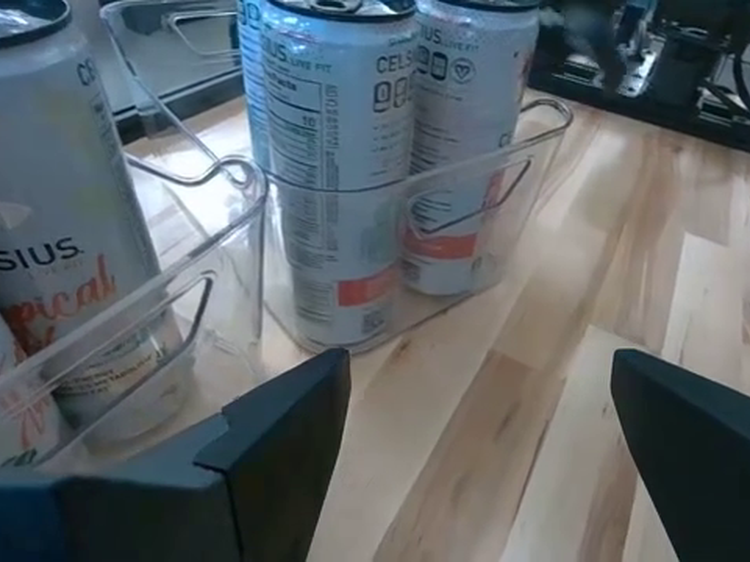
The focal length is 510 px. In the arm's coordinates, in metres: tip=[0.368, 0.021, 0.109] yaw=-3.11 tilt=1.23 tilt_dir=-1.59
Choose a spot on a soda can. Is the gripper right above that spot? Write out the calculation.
Soda can: at (3, 434)
Spot straight below the gripper: below the image
Offset right in the image ≈ -0.135 m
Offset up in the image ≈ 0.014 m
Image right, in the arm's axes = (cos(yaw), sin(yaw)) = (cos(-3.11), sin(-3.11)) = (-1.000, -0.032)
Image up, in the arm's axes = (-sin(yaw), cos(yaw)) = (0.032, -1.000)
Move = offset right * image right + offset up * image up = -0.135 * (-1.000, -0.032) + 0.014 * (0.032, -1.000) = (0.135, -0.010) m
Goal = tip + move = (0.368, 0.021) + (0.135, -0.010) = (0.503, 0.011) m
Distance to move = sqrt(0.135^2 + (-0.010)^2) = 0.135 m
Lined up (within 0.02 m)? 0.135 >= 0.02, so no
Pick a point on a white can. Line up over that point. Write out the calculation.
White can: at (339, 44)
Spot straight below the gripper: below the image
Offset right in the image ≈ -0.047 m
Offset up in the image ≈ 0.096 m
Image right, in the arm's axes = (cos(yaw), sin(yaw)) = (cos(-3.11), sin(-3.11)) = (-1.000, -0.032)
Image up, in the arm's axes = (-sin(yaw), cos(yaw)) = (0.032, -1.000)
Move = offset right * image right + offset up * image up = -0.047 * (-1.000, -0.032) + 0.096 * (0.032, -1.000) = (0.050, -0.094) m
Goal = tip + move = (0.368, 0.021) + (0.050, -0.094) = (0.418, -0.073) m
Distance to move = sqrt(0.050^2 + (-0.094)^2) = 0.106 m
Lined up to begin with (within 0.02 m)? 0.106 >= 0.02, so no
